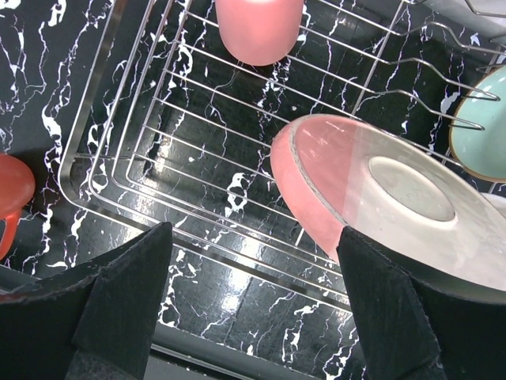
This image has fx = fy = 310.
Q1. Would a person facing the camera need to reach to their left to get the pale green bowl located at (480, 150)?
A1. Yes.

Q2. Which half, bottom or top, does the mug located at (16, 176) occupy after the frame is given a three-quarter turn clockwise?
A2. Bottom.

